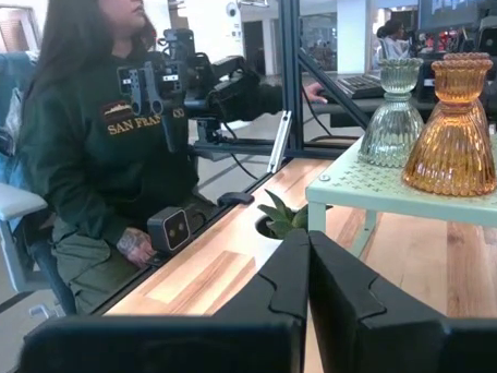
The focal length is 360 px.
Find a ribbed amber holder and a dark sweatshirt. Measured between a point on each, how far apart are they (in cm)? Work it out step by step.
Ribbed amber holder: at (451, 170), depth ≈ 25.2 cm
Dark sweatshirt: at (107, 176), depth ≈ 62.5 cm
Offset in the image plane ≈ 42.5 cm
Depth offset = 62.5 - 25.2 = 37.3 cm
Straight-line distance = √(offset in the image plane² + depth offset²) = √(42.5² + 37.3²) = 56.5 cm
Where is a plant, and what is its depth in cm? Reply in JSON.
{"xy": [287, 220], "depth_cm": 35.6}
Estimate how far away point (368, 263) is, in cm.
41.5
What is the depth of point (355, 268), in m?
0.076
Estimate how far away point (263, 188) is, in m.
0.654
